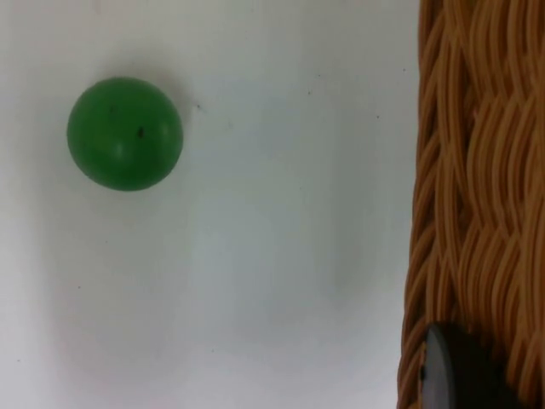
From where the picture was taken, the green ball is about 194 mm away.
The real width of the green ball is roughly 43 mm.
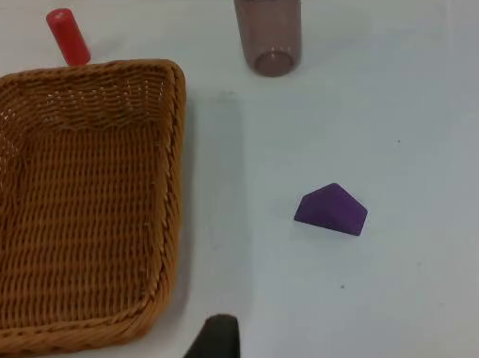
From where the picture was taken, the block is about 461 mm away.
The real width of the block is roughly 39 mm.
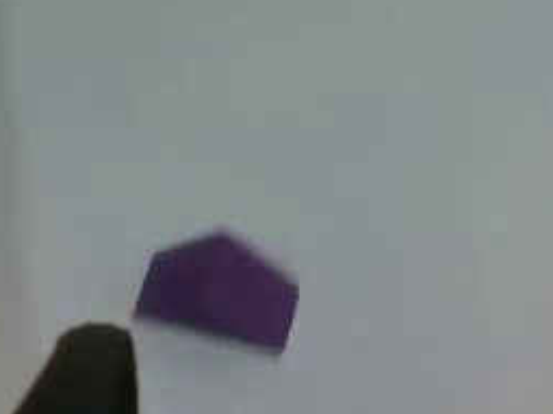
From where the picture was taken, the purple triangular block is about 467 mm away.
The real width of the purple triangular block is roughly 39 mm.
